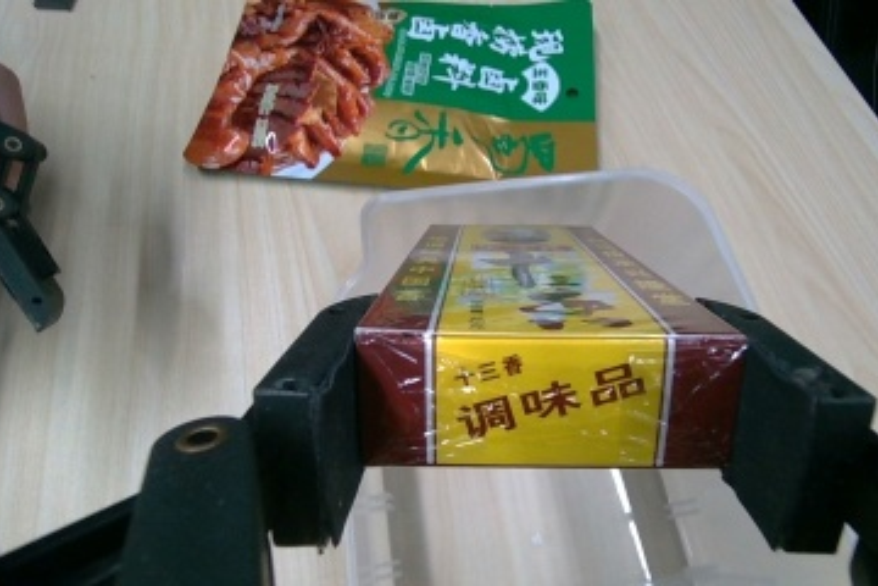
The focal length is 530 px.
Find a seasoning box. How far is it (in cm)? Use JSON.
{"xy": [542, 357], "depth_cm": 7.4}
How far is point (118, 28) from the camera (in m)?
0.338
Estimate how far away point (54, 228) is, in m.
0.271
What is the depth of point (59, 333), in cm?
24.7
